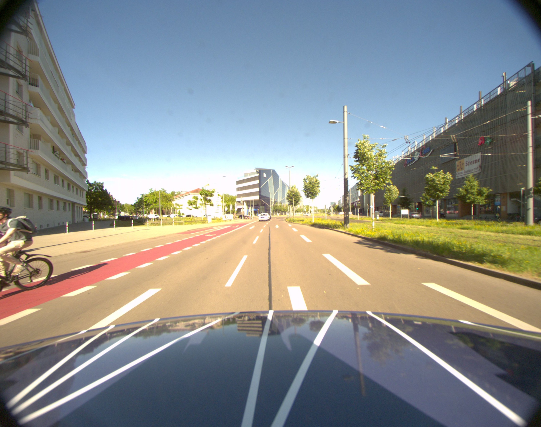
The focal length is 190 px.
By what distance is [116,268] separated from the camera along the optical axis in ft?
21.0

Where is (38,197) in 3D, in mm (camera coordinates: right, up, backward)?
(-23683, 1855, -19277)

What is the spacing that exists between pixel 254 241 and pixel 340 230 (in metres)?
7.03

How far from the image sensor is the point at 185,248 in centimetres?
976

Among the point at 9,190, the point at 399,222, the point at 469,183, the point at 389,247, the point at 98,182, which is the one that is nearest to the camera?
the point at 389,247

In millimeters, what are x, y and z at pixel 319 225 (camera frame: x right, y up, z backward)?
(4957, -974, -19750)

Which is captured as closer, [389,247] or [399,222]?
[389,247]

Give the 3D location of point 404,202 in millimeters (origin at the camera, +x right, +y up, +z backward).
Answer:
(35893, 3503, -51306)

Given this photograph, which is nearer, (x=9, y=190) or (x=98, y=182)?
(x=9, y=190)

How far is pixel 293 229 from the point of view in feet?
61.5

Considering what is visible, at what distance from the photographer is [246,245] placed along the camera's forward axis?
10117mm

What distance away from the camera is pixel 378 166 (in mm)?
11452

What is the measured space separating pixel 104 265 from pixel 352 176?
43.2 feet

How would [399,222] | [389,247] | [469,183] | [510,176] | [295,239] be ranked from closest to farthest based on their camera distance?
[389,247] → [295,239] → [399,222] → [469,183] → [510,176]

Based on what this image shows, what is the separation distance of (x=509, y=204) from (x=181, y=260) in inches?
2017

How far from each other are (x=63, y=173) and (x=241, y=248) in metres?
29.0

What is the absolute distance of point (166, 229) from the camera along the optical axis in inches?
835

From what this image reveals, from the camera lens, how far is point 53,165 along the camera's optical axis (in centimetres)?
2015

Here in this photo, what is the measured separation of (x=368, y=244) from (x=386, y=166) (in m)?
5.00

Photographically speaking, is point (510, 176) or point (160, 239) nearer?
point (160, 239)

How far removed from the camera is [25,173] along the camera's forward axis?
50.8 ft

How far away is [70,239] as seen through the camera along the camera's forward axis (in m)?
13.1

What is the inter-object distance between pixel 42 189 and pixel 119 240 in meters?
13.5
